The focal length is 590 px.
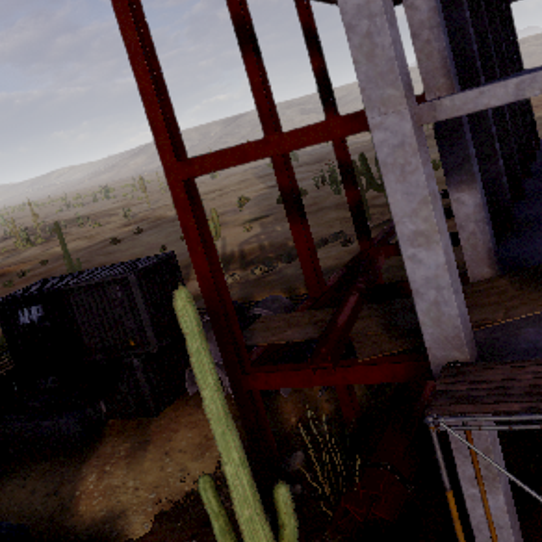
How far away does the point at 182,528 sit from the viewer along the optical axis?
1411cm

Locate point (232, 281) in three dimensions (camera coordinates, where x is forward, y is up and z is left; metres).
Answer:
(44.61, -0.58, 2.73)

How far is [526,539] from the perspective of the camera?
10.7 m

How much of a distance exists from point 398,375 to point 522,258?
5.52m

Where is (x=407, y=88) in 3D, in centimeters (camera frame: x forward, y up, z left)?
(821, 263, -196)

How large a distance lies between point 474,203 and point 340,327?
12.5 ft

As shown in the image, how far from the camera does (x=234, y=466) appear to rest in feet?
27.5

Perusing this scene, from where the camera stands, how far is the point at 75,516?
1569cm

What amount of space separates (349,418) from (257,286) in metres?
18.2

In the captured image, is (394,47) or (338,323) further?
(338,323)

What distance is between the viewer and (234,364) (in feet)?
36.3

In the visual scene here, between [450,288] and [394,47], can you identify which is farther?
[450,288]

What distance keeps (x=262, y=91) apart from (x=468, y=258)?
590 centimetres

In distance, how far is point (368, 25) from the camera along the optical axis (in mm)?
7928

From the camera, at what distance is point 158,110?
10.0 meters

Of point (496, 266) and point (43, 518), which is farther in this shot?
point (43, 518)

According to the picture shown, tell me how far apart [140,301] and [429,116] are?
1244cm

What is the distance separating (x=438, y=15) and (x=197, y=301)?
2701 centimetres

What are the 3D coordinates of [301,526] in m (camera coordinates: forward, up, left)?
(12.57, -5.14, -0.66)

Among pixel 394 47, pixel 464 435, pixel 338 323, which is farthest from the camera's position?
pixel 338 323

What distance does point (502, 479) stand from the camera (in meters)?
9.48

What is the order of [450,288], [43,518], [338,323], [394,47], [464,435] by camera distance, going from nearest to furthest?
[394,47] < [450,288] < [464,435] < [338,323] < [43,518]

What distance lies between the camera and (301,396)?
18215 mm
